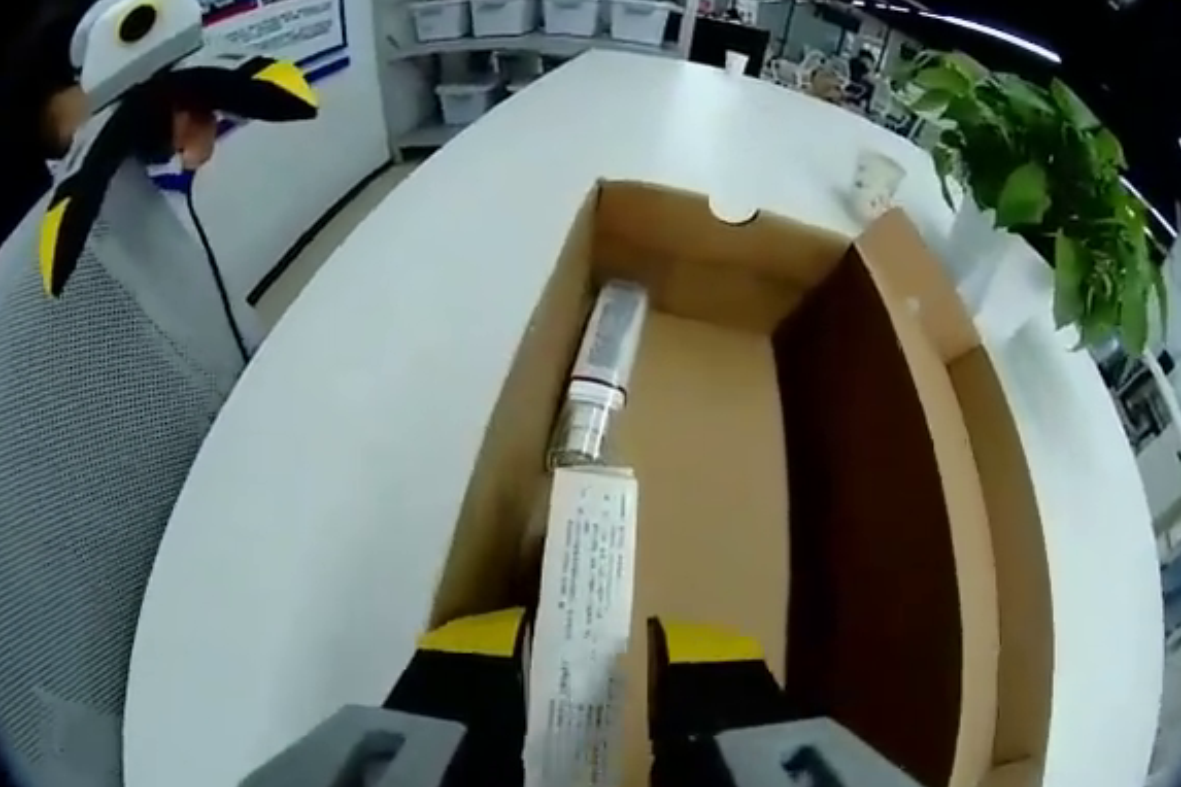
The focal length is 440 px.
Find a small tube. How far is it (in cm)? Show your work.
Location: (604, 361)
Endpoints: (574, 370), (627, 386)
Span in the image = √((627 − 574)² + (386 − 370)²) = 55 px
Actual span ≈ 2.7 cm
Depth = focal length × actual span ÷ span in the image = 440 × 2.7 ÷ 55 = 21.6 cm
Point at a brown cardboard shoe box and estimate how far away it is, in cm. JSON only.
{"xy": [802, 454], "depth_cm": 21.9}
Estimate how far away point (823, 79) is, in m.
3.303
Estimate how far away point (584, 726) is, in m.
0.094
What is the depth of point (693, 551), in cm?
19.0
